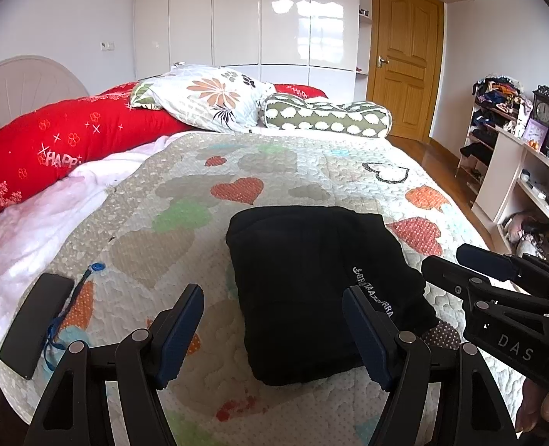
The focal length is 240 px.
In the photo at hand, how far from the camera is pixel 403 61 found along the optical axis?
2.036 m

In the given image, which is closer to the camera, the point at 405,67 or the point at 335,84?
the point at 335,84

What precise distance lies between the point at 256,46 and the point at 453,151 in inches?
92.30

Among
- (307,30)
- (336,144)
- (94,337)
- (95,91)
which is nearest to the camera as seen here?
(94,337)

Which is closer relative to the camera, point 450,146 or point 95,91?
point 95,91

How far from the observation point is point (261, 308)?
0.564 ft

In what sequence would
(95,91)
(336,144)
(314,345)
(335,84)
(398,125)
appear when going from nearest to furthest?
1. (314,345)
2. (336,144)
3. (95,91)
4. (335,84)
5. (398,125)

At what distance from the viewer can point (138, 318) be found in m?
0.202

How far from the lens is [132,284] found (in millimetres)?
238

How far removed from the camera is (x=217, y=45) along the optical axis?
63.86 inches

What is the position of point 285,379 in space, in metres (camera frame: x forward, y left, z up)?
(0.142, -0.008, -0.111)

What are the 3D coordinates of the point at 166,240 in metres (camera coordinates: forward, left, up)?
(0.299, 0.146, -0.023)

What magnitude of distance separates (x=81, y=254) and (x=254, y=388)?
30.8 centimetres

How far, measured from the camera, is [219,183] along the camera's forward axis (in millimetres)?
425

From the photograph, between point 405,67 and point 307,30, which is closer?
point 307,30

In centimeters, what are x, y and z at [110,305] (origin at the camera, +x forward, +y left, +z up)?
(21.0, 18.5, -9.1)

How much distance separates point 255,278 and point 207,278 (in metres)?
0.082

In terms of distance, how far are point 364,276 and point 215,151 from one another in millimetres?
449

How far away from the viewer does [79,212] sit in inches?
13.57

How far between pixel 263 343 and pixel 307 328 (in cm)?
3.3

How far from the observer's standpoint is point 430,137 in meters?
2.547

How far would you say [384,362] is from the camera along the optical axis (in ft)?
0.205

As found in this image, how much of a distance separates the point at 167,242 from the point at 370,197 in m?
0.327
